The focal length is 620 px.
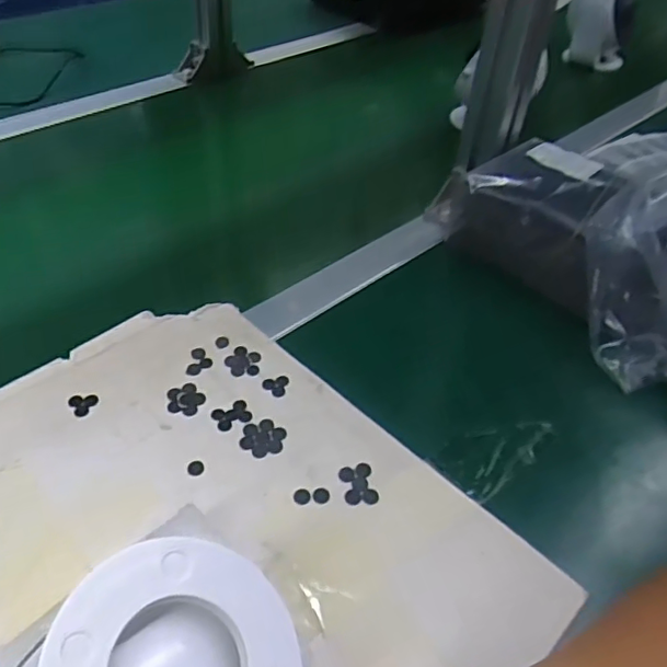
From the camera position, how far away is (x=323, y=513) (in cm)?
37.6

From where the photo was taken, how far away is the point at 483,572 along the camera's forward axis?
35.9 cm

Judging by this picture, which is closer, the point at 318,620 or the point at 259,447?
the point at 318,620

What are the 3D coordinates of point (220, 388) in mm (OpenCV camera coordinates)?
(-80, 39, 438)

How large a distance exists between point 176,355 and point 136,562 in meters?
0.26

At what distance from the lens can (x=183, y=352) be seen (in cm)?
45.7

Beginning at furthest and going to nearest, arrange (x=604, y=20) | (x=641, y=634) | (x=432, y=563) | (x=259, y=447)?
(x=604, y=20) > (x=259, y=447) > (x=432, y=563) > (x=641, y=634)

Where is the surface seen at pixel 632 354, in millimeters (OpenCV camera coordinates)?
(222, 15, 470)

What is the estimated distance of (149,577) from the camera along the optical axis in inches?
8.27

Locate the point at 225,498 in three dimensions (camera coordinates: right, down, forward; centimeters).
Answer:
(-6.6, 10.0, 37.6)

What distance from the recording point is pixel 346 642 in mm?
323

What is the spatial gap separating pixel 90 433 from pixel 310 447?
0.472 feet

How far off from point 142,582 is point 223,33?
791mm

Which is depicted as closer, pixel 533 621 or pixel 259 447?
pixel 533 621

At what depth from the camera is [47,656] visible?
7.23 inches

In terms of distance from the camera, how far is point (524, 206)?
52.4cm

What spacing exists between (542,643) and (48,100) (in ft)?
2.53

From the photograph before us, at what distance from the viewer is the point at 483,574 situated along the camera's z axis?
0.36m

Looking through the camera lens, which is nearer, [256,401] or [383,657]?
[383,657]

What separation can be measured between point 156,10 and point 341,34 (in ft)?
1.13

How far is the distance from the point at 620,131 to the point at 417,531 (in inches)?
25.46

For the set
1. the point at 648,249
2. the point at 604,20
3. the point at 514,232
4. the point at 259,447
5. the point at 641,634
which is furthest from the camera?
the point at 604,20

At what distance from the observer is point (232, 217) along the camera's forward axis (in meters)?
1.08
